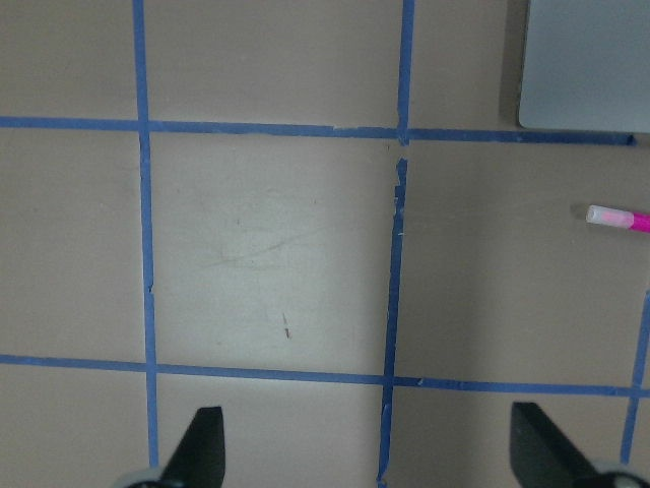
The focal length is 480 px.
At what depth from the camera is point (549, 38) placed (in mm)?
388

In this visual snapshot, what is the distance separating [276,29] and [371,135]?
120mm

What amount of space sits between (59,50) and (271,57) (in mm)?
190

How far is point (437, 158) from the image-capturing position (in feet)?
1.386

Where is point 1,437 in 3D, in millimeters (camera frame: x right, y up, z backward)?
(-356, -209, -507)

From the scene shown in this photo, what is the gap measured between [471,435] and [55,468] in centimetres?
44.5

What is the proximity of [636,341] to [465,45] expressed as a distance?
1.048 feet

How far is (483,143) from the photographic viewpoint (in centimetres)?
41.7

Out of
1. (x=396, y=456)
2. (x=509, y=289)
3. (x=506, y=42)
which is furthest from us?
(x=396, y=456)

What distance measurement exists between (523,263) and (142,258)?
1.183 ft

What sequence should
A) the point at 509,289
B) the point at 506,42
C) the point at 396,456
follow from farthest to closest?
the point at 396,456, the point at 509,289, the point at 506,42

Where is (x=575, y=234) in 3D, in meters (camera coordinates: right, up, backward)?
(0.220, 0.008, -0.431)

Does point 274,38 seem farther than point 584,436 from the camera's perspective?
No

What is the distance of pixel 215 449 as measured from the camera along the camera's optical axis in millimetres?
122

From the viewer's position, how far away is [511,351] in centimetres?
46.1

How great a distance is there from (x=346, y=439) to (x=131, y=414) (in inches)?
8.84

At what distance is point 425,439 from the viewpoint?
48.3cm

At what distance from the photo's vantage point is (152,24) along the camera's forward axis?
40.8cm

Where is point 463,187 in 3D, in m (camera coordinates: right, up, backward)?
(0.117, 0.050, -0.427)

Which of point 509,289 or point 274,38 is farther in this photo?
point 509,289

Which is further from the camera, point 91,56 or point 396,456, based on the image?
point 396,456

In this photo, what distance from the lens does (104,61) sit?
418 millimetres

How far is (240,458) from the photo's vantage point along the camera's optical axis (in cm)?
49.5
